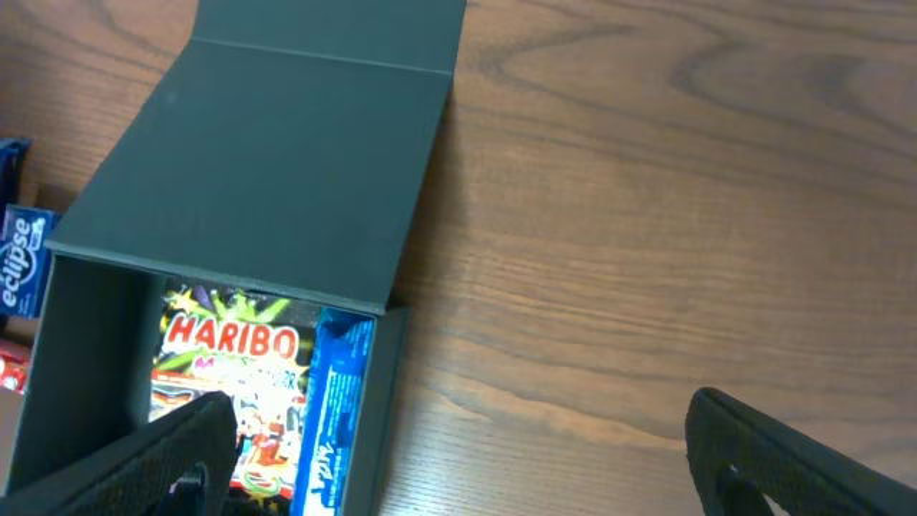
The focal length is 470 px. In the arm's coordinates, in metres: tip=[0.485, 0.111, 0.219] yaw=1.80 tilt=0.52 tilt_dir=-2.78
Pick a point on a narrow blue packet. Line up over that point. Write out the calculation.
Narrow blue packet: at (346, 328)
Where the gripper would land: (480, 333)
Error right in the image ≈ -0.083 m
Error up in the image ≈ 0.005 m
Image right, in the arm's axes = (cos(yaw), sin(yaw)) = (cos(1.80), sin(1.80)) = (-0.227, 0.974)
Image up, in the arm's axes = (-sin(yaw), cos(yaw)) = (-0.974, -0.227)
Move = error right × image right + error up × image up = -0.083 × (-0.227, 0.974) + 0.005 × (-0.974, -0.227) = (0.014, -0.082) m
Target = tip + move = (0.485, 0.111) + (0.014, -0.082) = (0.499, 0.029) m
Length of the move = √(0.014² + (-0.082)²) = 0.083 m
Lined up already (within 0.02 m)? 0.083 ≥ 0.02, so no
